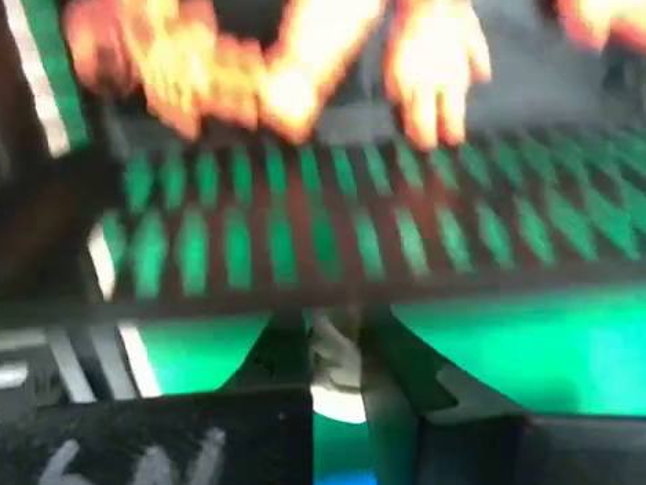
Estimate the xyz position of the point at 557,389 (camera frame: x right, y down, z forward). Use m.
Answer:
(0.078, 0.049, 0.151)

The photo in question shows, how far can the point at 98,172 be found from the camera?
0.302ft

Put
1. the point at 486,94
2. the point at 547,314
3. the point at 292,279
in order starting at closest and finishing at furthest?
the point at 292,279
the point at 486,94
the point at 547,314

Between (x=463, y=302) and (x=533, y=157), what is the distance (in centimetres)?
4.4

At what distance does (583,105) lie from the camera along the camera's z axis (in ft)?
0.340

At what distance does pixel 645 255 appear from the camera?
7.3 centimetres

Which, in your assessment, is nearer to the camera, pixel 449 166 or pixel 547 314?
pixel 449 166

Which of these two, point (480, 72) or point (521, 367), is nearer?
point (480, 72)

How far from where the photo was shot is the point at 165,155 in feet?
0.321

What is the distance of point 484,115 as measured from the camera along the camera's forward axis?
103 millimetres

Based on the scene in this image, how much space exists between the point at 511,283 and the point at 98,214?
0.076m

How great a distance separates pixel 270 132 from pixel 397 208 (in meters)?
0.033

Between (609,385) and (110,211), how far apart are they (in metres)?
0.162

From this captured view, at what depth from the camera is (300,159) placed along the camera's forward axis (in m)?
0.098

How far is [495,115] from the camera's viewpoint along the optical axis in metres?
0.103

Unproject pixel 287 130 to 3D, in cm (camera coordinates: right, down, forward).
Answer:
(-0.8, -2.4, 9.4)

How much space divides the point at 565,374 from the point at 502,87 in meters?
0.099

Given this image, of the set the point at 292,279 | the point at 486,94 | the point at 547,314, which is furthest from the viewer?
the point at 547,314

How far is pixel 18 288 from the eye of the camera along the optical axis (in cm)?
6.7

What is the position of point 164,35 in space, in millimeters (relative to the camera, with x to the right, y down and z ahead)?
(-30, -39, 83)

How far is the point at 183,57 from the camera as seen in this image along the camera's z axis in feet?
0.278

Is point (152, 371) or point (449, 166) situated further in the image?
point (152, 371)

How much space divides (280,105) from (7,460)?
73 millimetres
